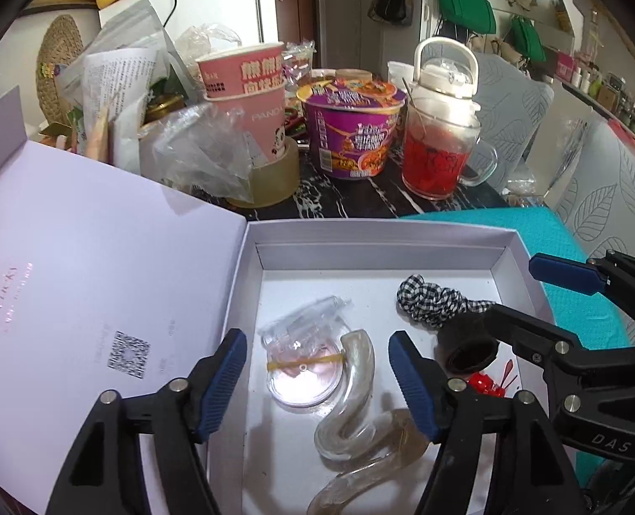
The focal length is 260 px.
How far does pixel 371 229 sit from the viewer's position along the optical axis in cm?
17.9

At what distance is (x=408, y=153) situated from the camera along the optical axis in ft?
0.893

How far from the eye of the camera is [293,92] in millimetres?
489

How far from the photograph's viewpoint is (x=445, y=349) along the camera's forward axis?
0.146m

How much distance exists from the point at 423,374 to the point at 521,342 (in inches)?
2.07

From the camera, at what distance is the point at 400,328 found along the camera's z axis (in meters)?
0.181

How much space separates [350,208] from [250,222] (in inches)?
5.52

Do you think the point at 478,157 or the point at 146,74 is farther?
the point at 478,157

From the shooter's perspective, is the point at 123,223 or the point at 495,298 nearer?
the point at 123,223

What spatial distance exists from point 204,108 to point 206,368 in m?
0.149

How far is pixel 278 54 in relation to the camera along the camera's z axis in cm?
18.3

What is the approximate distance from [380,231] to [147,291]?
0.501ft

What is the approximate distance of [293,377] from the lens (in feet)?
0.515

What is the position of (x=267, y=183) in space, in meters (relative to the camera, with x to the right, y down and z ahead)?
(-0.055, -0.081, 0.271)

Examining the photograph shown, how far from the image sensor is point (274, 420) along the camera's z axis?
0.143 m

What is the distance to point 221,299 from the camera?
13.4 cm

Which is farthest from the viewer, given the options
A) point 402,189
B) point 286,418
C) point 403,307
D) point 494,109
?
point 494,109

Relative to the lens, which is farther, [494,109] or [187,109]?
[494,109]

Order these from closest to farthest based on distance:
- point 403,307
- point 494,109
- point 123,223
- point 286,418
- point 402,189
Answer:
point 123,223 → point 286,418 → point 403,307 → point 402,189 → point 494,109

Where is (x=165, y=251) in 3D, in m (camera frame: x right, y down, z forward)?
(-0.085, -0.004, 0.127)

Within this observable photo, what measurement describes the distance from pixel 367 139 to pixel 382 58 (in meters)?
2.220

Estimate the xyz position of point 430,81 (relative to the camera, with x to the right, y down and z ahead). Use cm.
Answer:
(14.7, -22.9, 25.4)

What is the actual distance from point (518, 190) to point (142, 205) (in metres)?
1.622
